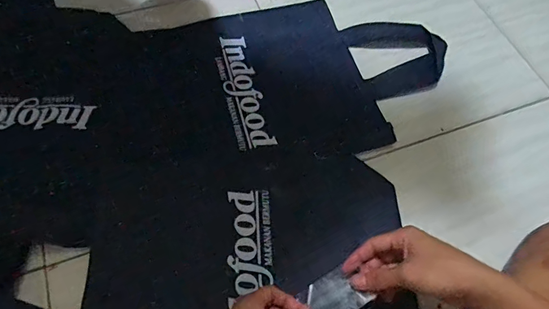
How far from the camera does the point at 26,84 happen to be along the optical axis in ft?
2.033

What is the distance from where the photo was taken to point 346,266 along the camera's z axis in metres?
0.458

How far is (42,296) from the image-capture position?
0.484 meters

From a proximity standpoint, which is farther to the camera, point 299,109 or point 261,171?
point 299,109

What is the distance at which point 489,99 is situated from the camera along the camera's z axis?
0.676 metres

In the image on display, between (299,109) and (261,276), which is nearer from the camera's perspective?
(261,276)

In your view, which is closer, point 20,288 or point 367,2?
point 20,288

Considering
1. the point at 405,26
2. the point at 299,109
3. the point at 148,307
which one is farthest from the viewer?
the point at 405,26

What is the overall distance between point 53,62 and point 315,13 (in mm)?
443

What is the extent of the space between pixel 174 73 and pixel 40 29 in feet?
0.825

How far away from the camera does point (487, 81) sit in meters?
0.680

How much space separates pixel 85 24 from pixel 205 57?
0.216m

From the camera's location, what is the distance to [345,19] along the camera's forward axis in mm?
715

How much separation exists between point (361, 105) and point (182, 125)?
10.94 inches

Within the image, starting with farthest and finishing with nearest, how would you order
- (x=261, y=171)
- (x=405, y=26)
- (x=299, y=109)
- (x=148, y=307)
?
(x=405, y=26), (x=299, y=109), (x=261, y=171), (x=148, y=307)

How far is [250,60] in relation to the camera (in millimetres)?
662

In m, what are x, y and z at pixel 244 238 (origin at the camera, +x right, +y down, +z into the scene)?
(-0.038, 0.108, 0.523)

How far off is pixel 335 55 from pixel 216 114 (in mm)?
229

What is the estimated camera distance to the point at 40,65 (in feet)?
2.096

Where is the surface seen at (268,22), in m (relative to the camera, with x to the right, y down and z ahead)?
(-0.010, -0.231, 0.705)

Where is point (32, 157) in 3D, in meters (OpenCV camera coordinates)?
(-0.333, 0.004, 0.561)

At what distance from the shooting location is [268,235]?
0.525 metres

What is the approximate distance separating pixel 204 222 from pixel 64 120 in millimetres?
261
